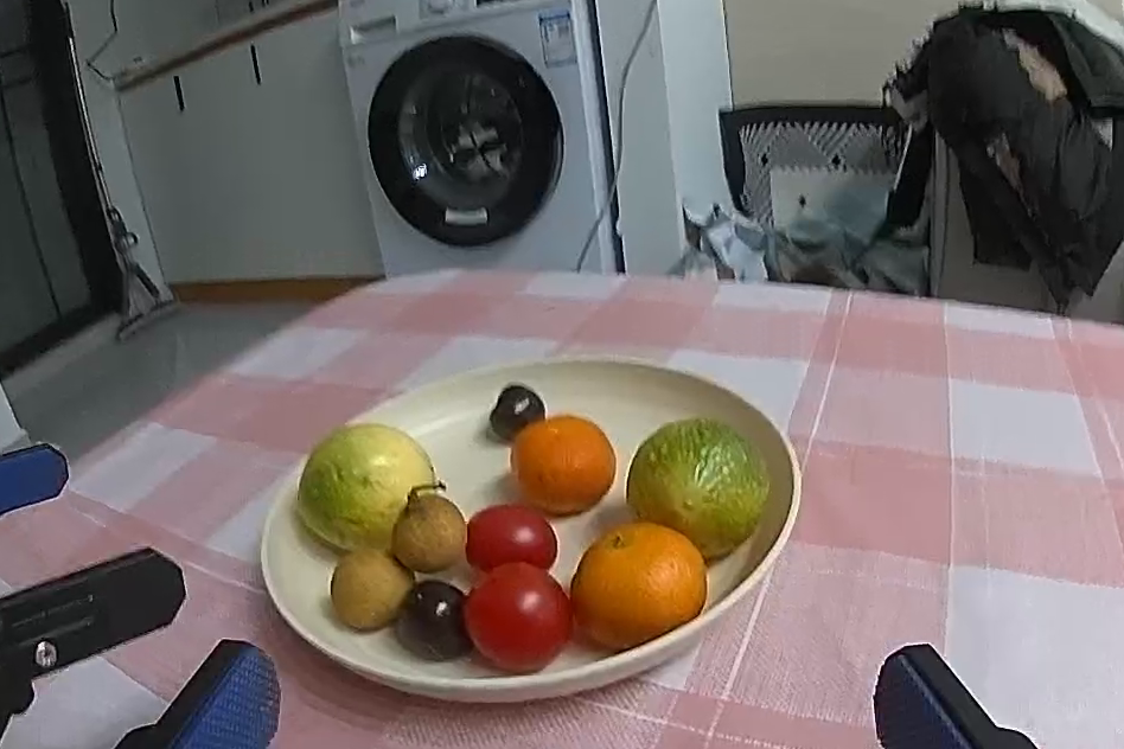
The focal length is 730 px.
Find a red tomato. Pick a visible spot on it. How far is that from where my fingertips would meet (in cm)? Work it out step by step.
Where the fingertips would meet: pixel (582, 657), depth ≈ 12.9 cm
Red tomato: pixel (519, 619), depth ≈ 20.2 cm
Ahead = object depth - fingertip depth = 20.2 - 12.9 = 7.3 cm
Right of the fingertips ≈ -1.7 cm
Down from the fingertips ≈ 0.9 cm
Straight-line distance = √(ahead² + right² + down²) = √(7.3² + (-1.7)² + 0.9²) = 7.5 cm
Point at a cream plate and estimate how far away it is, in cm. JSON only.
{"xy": [632, 399], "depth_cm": 32.8}
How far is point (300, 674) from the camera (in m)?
0.226
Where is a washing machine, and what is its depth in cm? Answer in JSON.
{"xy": [473, 74], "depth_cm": 136.7}
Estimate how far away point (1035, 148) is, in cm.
78.1
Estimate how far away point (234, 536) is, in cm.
30.0
